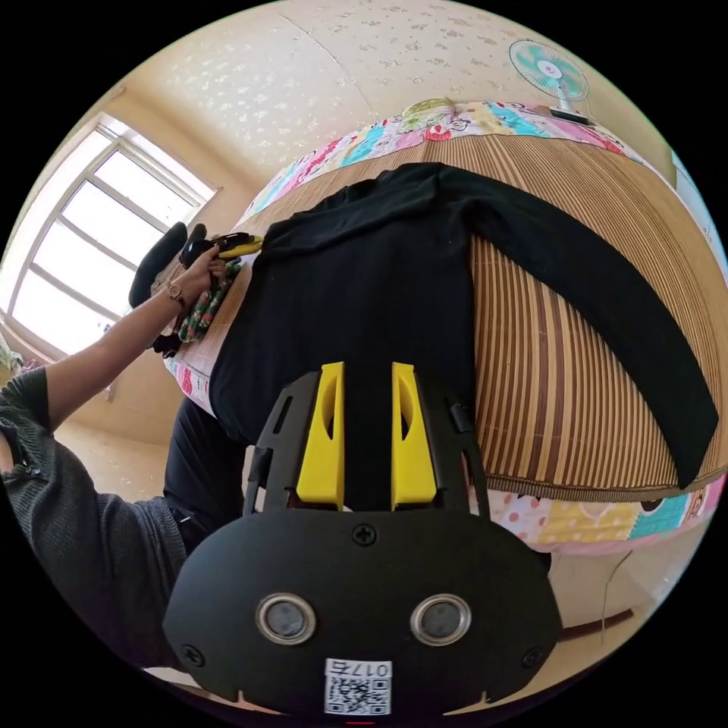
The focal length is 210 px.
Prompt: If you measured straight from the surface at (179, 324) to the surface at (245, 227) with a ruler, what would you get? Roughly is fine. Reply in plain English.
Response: The segment joining the surface at (179, 324) and the surface at (245, 227) has a length of 67 centimetres.

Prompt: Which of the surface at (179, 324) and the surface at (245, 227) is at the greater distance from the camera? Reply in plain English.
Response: Of the surface at (179, 324) and the surface at (245, 227), the more distant from the viewpoint is the surface at (245, 227).

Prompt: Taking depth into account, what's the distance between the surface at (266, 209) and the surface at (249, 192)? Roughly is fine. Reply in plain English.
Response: The distance of the surface at (266, 209) from the surface at (249, 192) is about 118 centimetres.

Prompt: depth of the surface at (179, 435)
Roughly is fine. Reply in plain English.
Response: From the viewpoint of this photo, the surface at (179, 435) is 46 centimetres away.

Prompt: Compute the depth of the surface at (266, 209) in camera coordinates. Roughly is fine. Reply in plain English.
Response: The camera is separated from the surface at (266, 209) by 81 centimetres.

